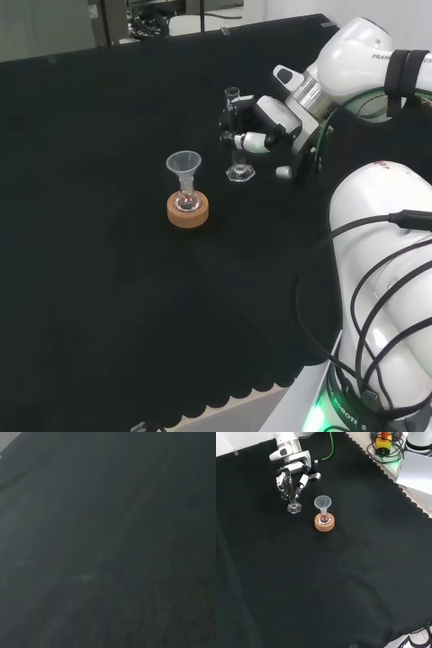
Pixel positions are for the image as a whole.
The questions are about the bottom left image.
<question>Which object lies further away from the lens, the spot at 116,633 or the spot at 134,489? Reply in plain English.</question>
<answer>Looks like the spot at 134,489.</answer>
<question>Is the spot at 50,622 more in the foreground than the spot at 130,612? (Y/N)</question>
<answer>N.</answer>
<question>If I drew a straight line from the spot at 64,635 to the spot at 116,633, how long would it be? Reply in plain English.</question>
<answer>Looks like 3.4 centimeters.</answer>
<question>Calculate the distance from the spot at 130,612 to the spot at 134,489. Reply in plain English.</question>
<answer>Around 13.7 centimeters.</answer>
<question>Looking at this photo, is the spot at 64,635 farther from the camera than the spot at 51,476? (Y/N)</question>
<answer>N.</answer>
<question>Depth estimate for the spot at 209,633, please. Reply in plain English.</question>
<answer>Roughly 18.6 centimeters.</answer>
